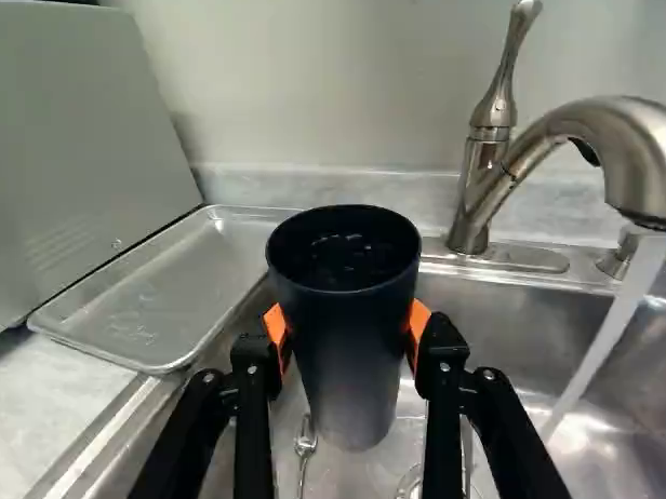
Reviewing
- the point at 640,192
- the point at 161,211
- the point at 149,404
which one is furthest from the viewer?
the point at 161,211

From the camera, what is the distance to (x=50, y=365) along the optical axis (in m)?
0.270

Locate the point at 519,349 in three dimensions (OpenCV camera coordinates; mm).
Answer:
(269, 144, 354)

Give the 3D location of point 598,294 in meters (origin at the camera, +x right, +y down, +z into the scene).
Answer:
(0.324, 0.055, 0.293)

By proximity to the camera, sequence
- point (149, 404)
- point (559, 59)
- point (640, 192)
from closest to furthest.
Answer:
point (640, 192) < point (149, 404) < point (559, 59)

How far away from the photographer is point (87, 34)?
0.322m

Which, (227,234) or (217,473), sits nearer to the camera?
(217,473)

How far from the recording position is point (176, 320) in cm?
31.0

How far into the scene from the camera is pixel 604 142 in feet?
0.428

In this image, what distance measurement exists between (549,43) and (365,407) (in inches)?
17.99

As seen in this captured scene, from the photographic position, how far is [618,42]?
0.926 ft

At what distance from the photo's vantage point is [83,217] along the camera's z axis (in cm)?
34.5

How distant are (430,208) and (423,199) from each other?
0.021 m

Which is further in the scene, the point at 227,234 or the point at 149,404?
the point at 227,234

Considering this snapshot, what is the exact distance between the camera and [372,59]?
374 mm

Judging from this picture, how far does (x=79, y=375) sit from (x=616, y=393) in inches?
25.27

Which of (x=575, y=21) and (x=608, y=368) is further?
(x=608, y=368)

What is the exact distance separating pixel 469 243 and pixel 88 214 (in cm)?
50.3

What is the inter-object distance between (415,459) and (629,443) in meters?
0.286

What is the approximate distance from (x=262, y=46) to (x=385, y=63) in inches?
7.60

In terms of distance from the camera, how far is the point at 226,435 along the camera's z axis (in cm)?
28.6

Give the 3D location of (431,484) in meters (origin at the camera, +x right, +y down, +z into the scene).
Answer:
(0.031, 0.074, 0.077)

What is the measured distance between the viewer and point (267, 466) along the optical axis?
8.5 centimetres
